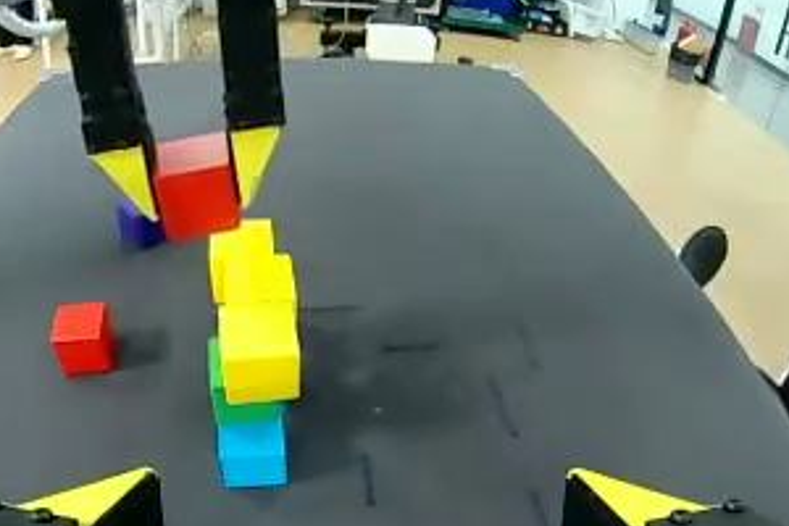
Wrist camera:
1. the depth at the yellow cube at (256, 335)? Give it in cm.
21.3 cm.
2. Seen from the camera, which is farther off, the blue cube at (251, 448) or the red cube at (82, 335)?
That's the red cube.
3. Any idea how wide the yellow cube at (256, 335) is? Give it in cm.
Maybe 2.9 cm.
